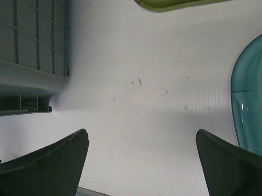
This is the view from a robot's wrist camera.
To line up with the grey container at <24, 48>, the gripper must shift left.
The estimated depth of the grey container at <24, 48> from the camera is 31.0 centimetres.
